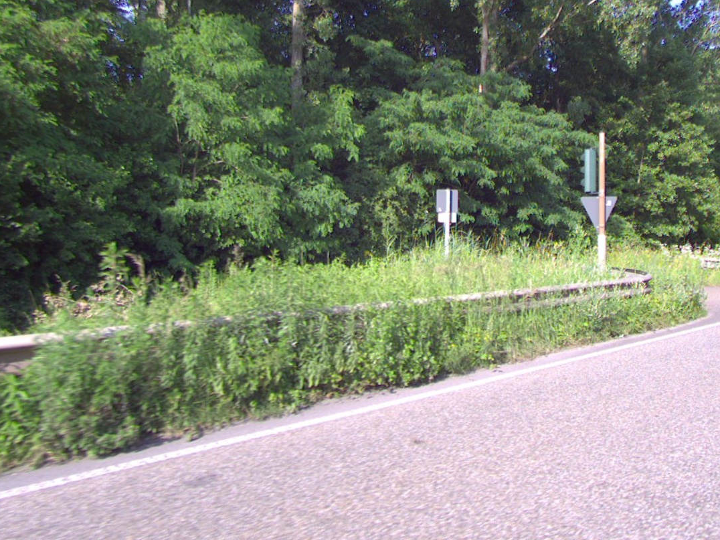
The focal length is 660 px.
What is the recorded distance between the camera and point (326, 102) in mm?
27191

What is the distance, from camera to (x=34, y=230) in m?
13.6

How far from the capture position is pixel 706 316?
37.2 feet

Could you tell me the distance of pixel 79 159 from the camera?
1622 cm

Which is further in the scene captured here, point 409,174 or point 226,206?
point 409,174

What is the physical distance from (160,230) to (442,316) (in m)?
14.9

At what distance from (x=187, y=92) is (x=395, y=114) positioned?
763 centimetres

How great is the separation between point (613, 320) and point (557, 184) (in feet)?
73.8

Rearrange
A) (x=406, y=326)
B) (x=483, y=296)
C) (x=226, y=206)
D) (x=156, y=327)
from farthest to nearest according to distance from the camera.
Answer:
(x=226, y=206), (x=483, y=296), (x=406, y=326), (x=156, y=327)

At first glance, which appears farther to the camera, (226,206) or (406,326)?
(226,206)

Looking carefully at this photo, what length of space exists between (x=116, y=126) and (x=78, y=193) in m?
3.89

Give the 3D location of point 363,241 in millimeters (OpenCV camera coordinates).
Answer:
(154, -1032, 25201)

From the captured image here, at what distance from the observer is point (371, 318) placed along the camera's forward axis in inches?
261

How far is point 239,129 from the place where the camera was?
1932 cm

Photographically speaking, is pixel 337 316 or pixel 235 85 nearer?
pixel 337 316

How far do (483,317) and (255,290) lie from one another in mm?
3005

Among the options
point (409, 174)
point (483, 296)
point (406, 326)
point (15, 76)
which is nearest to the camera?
point (406, 326)

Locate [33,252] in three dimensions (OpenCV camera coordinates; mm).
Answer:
(-7251, -381, 14870)

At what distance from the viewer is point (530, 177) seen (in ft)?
91.9

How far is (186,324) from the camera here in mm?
5291

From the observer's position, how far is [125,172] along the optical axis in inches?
650

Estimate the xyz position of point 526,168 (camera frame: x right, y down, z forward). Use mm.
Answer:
(6855, -3977, 26943)

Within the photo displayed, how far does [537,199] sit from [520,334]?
22.4 metres
